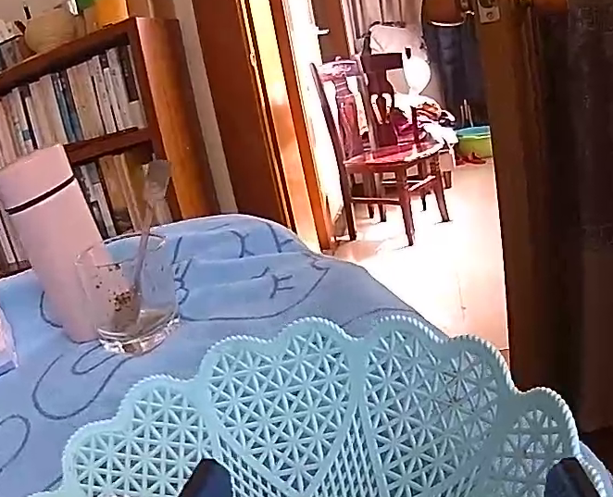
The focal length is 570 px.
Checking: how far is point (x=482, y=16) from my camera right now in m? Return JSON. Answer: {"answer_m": 0.62}
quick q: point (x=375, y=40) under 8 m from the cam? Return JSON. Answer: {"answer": true}
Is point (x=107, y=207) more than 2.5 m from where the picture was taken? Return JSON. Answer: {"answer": false}
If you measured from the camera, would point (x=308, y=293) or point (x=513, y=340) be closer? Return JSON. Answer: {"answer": "point (x=308, y=293)"}
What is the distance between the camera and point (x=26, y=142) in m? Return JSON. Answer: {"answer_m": 1.38}
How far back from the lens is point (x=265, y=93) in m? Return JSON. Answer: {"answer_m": 1.45}
